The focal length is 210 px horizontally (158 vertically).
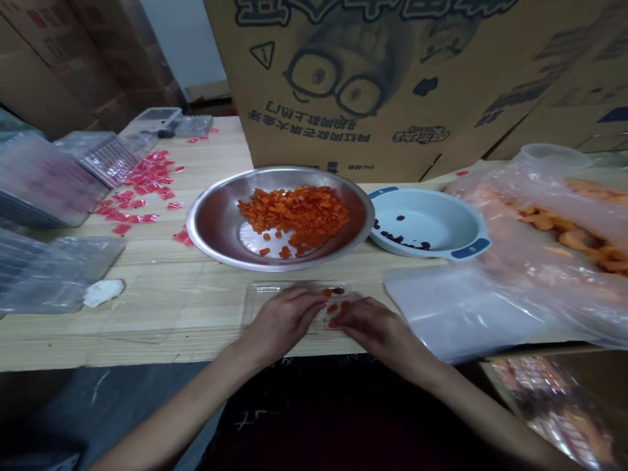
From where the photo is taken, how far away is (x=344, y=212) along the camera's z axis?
0.483 meters

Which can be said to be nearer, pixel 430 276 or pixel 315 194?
pixel 430 276

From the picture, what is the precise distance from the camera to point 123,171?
625 millimetres

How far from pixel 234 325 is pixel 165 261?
0.796 ft

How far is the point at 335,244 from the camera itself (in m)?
0.449

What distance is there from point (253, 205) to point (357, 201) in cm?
25.4

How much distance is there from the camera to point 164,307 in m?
0.364

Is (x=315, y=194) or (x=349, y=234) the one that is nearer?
(x=349, y=234)

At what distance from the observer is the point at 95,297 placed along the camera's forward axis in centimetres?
35.6

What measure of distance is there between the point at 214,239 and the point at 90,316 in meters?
0.286

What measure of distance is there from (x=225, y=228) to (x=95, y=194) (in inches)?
18.17

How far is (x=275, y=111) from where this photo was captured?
1.357ft

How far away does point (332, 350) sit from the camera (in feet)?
1.150

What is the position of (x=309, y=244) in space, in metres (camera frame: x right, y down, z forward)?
(-0.011, 0.026, 0.472)

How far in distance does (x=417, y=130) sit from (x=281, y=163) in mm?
319

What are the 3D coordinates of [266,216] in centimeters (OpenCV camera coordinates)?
(-11.8, -6.1, 50.0)

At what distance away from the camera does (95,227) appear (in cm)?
48.8

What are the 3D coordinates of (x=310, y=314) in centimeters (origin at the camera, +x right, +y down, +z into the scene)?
(-0.7, 14.9, 29.1)

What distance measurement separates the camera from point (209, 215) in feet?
1.380

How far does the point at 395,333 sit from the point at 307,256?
0.235 meters
